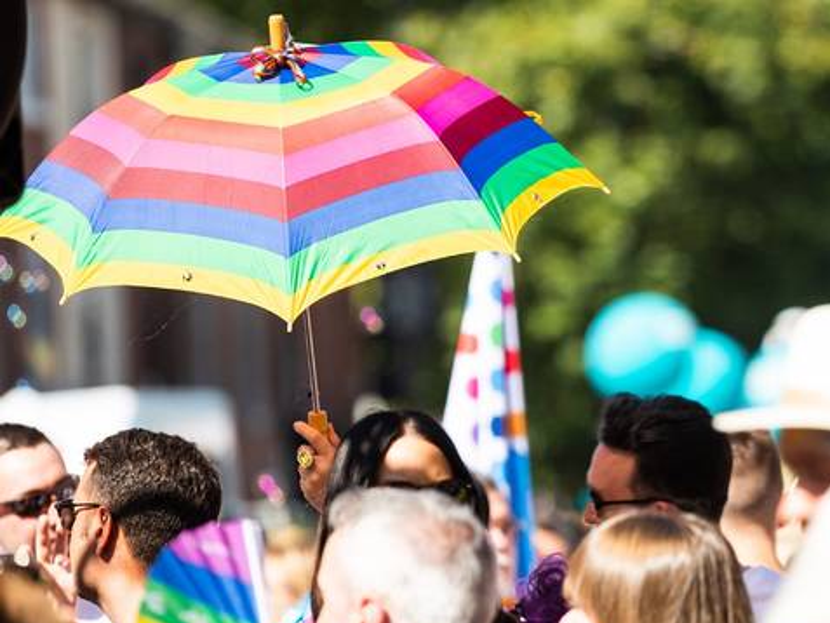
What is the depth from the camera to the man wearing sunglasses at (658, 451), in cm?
969.5
